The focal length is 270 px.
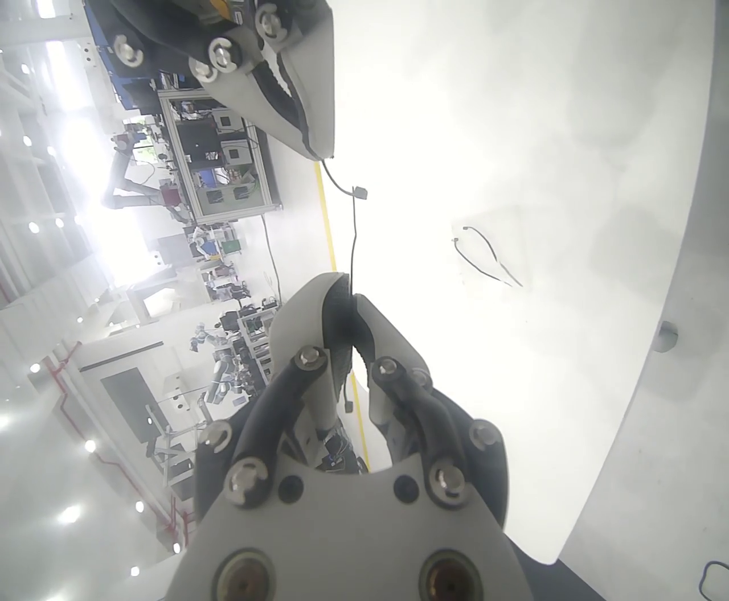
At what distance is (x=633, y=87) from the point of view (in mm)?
165

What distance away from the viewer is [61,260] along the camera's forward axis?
4917mm

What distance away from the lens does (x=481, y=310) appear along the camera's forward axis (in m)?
0.349

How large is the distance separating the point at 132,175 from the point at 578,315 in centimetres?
487.2

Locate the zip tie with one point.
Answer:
[353, 245]

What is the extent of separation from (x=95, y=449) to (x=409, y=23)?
7493 mm

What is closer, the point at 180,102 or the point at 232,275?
the point at 180,102

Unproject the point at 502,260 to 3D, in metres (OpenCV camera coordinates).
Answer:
(0.166, -0.045, 0.303)

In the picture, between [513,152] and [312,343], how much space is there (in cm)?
28.0

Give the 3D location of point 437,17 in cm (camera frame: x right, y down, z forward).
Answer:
(9.0, -30.5, 27.1)

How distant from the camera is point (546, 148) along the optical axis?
0.230m

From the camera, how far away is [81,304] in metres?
5.378

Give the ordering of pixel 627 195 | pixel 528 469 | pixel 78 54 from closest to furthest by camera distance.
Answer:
1. pixel 627 195
2. pixel 528 469
3. pixel 78 54

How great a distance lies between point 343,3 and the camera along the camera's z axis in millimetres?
385

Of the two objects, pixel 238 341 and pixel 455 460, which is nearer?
pixel 455 460

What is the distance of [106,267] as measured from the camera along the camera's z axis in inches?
210.94

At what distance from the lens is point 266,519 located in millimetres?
57

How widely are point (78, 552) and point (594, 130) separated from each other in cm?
645.2
